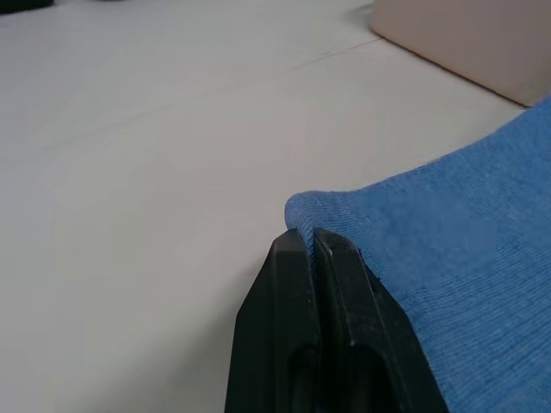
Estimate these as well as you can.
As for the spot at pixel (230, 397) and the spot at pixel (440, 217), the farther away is the spot at pixel (440, 217).
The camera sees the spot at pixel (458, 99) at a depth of 31.3 cm.
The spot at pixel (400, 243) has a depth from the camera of 10.9 cm.
